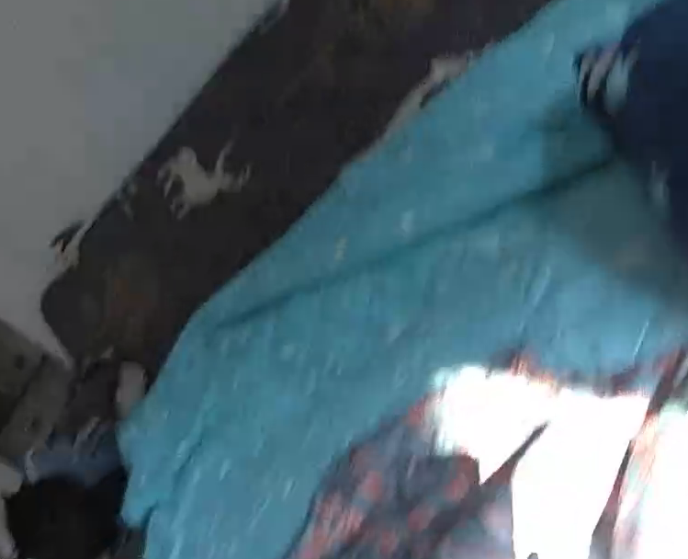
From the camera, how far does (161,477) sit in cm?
96.9

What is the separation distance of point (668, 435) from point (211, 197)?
1068 millimetres

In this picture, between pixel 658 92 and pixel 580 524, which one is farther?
pixel 658 92

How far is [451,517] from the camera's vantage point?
25.9 cm

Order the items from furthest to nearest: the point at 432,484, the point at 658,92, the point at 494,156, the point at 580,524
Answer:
the point at 494,156 → the point at 432,484 → the point at 658,92 → the point at 580,524

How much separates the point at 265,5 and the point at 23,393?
2698 mm

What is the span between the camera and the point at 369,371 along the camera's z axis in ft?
1.555

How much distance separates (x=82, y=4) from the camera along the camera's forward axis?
1.126 m

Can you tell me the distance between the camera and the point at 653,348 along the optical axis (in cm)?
22.9

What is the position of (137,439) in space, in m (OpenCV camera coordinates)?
(-0.437, 0.312, 1.101)

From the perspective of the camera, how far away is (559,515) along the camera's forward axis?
0.209 m

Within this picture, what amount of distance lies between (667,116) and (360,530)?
0.912 feet

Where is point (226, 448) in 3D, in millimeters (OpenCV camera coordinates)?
(-184, 253, 837)

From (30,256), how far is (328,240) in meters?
1.155

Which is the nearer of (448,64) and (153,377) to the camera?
(448,64)

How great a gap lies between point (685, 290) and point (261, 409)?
2.150 ft

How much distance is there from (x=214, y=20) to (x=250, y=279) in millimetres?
612

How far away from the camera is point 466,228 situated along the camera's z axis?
625mm

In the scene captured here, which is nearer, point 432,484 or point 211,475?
point 432,484

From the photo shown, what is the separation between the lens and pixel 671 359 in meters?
0.203

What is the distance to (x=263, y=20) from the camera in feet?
3.578

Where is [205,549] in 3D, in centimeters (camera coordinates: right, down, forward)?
(-17.0, 31.0, 60.4)

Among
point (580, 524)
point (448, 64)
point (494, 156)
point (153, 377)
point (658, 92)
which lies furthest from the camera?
point (153, 377)
